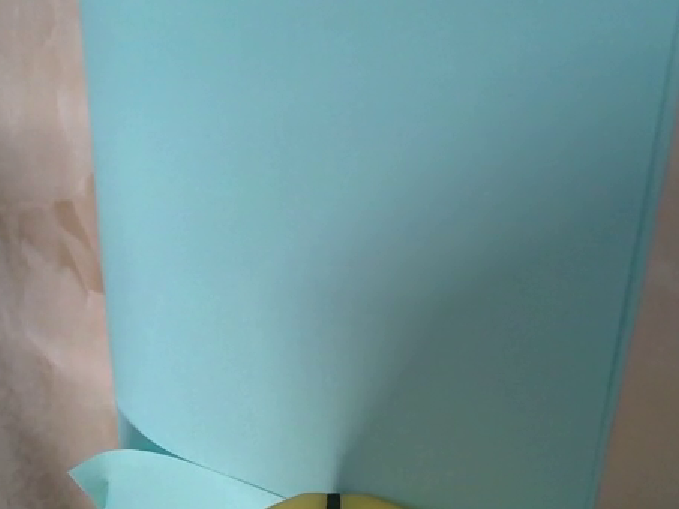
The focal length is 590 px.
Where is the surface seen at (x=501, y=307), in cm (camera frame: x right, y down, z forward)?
(1.9, 0.6, 6.8)

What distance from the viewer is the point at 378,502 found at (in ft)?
0.272

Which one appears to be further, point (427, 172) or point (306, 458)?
point (306, 458)

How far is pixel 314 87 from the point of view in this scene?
7.9cm

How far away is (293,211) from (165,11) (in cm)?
3.9

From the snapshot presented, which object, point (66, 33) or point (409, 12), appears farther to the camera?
point (66, 33)

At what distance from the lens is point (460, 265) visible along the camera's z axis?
0.071 m

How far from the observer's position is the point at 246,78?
8.6cm

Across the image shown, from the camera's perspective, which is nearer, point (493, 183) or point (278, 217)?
point (493, 183)

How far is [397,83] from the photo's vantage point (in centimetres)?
7.2

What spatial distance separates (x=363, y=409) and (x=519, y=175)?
0.131 ft

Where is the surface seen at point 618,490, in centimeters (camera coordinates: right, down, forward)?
(3.1, 2.6, 6.4)

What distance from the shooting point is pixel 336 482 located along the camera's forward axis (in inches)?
3.54

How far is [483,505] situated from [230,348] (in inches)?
1.90

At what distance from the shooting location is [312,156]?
0.081 m

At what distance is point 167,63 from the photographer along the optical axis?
9.6cm
